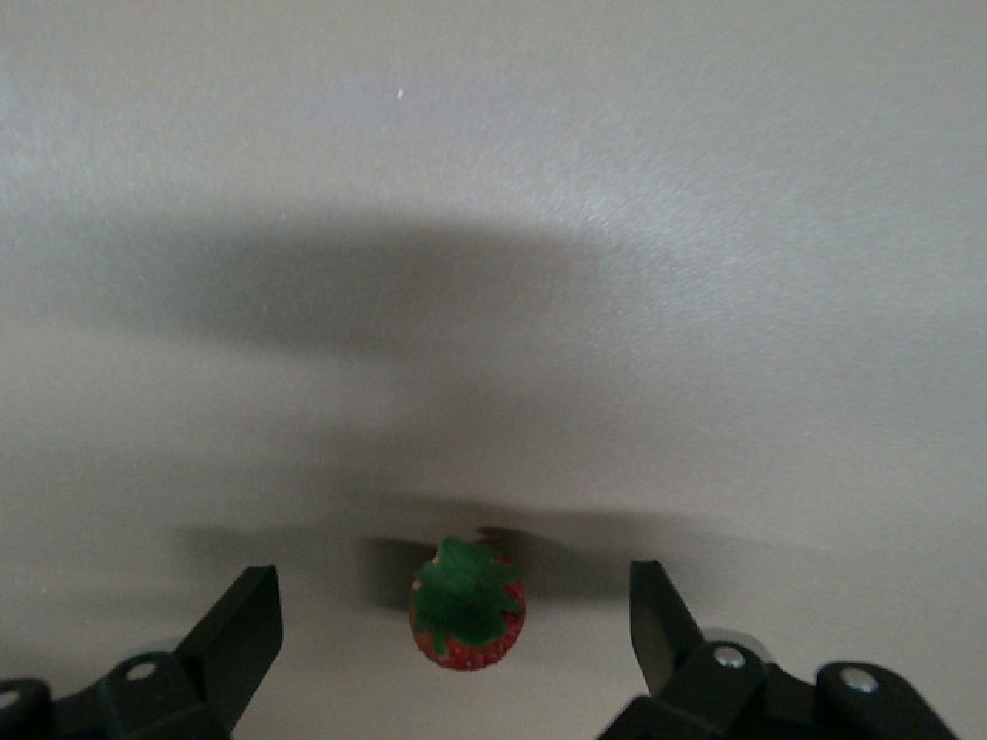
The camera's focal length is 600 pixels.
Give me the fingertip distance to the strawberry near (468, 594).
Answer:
0.6 inches
